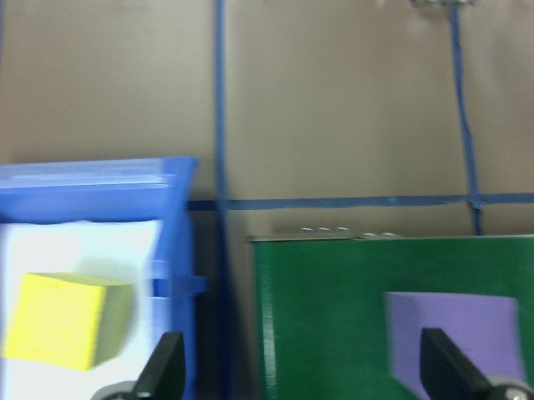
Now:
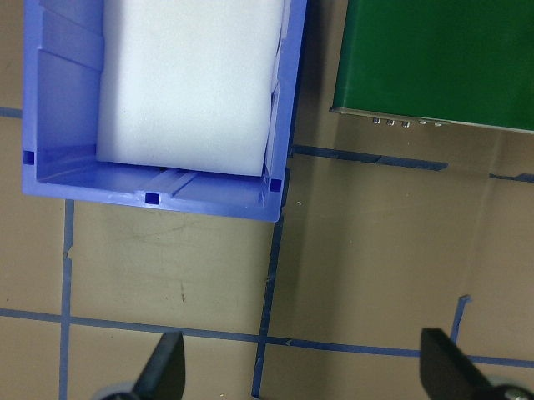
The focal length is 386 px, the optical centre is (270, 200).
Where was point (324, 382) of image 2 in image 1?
out of view
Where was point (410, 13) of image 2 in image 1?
[323, 323]
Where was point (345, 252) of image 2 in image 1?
out of view
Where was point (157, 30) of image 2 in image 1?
[37, 367]
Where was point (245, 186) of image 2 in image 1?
out of view
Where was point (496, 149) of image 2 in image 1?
out of view
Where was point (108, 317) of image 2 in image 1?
out of view
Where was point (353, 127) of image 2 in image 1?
out of view
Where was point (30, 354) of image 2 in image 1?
out of view
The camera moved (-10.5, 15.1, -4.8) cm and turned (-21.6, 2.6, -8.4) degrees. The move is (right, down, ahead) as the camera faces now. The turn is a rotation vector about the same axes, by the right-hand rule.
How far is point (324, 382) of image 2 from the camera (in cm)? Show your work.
In image 1: out of view, so can't triangulate
Depth by eye ≈ 49.2 cm
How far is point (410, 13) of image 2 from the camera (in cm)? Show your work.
In image 1: (323, 323)
Lens distortion: small
Without the rotation = (323, 323) rotated by (21.6, -2.6, 8.4) degrees = (296, 179)
Parallax in y = 179 − 13 = 166 px
Pixels from centre = 179 − 200 = -21 px
Depth = (focal length × move down − pixels from centre × move ahead) / parallax = (386 × 15.1 − (-21) × (-4.8)) / 166 = (5828.6 − 100.8) / 166 = 5727.8 / 166 = 34.5 cm
